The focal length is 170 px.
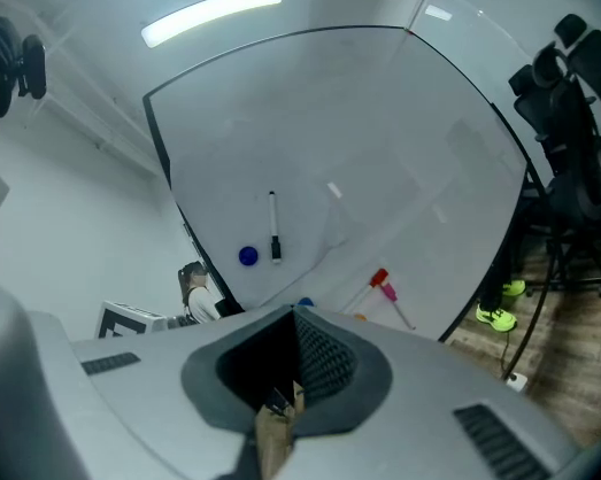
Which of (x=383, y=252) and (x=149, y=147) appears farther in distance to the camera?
(x=149, y=147)

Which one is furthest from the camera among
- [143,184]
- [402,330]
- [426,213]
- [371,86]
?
[143,184]

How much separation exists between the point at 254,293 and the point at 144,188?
3.119 meters

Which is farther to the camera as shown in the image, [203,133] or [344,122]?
[344,122]

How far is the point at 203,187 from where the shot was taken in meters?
0.270

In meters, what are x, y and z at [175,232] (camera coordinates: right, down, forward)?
(-1.873, -0.074, 2.255)

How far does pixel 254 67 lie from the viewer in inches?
12.27

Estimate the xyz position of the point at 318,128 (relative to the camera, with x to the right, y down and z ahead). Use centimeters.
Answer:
(3.9, -22.1, 30.3)

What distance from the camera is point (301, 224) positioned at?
0.918ft

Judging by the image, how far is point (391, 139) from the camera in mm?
317

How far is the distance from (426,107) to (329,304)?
1.849ft

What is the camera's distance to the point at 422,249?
29.6 cm

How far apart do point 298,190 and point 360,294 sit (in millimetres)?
202

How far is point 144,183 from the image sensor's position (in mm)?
2130

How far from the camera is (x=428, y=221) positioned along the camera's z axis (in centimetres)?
30.3

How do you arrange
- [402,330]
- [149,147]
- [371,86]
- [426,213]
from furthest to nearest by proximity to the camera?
1. [149,147]
2. [371,86]
3. [426,213]
4. [402,330]

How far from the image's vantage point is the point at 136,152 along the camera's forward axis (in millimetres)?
1569

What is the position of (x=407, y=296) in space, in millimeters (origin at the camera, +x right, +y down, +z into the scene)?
(190, 104, 284)

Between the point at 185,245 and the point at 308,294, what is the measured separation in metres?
2.603

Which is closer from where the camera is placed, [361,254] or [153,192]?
[361,254]

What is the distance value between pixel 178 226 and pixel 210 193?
2599 millimetres

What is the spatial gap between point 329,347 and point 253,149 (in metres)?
0.316

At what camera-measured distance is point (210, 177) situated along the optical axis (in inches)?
10.73
